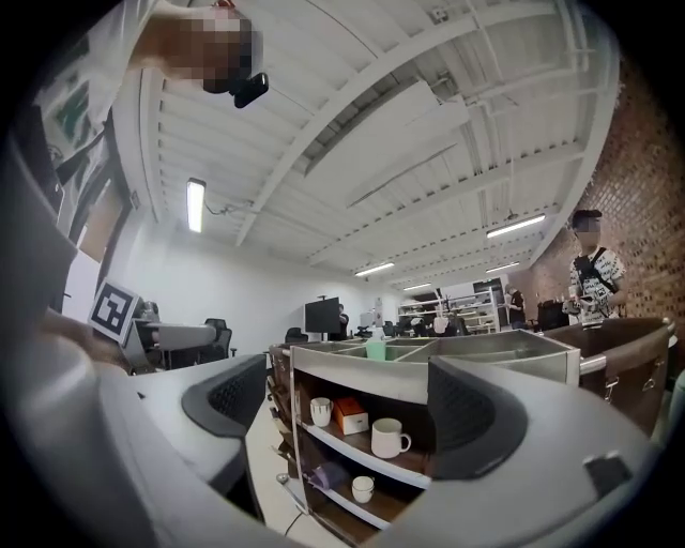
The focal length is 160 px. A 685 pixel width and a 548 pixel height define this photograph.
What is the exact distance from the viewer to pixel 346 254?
427.7cm

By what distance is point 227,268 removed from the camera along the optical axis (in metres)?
3.000

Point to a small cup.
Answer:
[363,489]

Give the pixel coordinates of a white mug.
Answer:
(386, 437)

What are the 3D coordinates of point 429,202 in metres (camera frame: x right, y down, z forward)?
(1.310, -1.142, 2.232)

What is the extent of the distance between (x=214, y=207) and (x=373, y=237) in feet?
10.219

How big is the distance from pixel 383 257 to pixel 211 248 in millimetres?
4366

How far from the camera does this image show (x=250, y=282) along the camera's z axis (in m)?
3.315

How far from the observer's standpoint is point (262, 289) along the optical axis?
11.404ft

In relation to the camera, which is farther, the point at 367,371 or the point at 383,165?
the point at 383,165

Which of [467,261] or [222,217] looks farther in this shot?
[467,261]

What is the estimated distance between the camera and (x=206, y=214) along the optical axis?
217.5 cm

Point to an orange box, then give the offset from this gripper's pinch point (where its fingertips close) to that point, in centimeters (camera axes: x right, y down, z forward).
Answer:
(350, 415), offset (2.3, 41.7, 33.5)

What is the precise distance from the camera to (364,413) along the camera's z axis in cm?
45.2

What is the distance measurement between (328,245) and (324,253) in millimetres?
223

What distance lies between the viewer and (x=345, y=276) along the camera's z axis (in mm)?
5503

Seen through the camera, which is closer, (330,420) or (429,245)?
(330,420)

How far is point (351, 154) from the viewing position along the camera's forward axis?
129.9 cm

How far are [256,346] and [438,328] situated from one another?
370.0cm

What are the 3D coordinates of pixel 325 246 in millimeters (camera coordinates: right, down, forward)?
(-482, -708, 3861)
